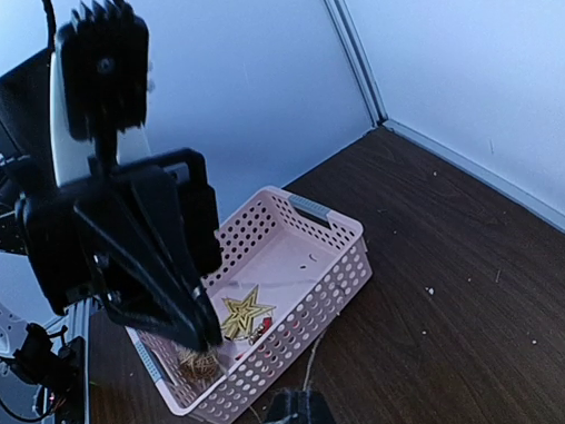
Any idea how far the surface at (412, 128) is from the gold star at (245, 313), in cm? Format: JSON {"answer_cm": 46.0}
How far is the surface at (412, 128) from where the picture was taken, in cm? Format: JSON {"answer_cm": 68.6}
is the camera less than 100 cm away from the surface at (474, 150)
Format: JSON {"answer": true}
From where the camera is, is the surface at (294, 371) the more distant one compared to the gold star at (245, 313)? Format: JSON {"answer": false}
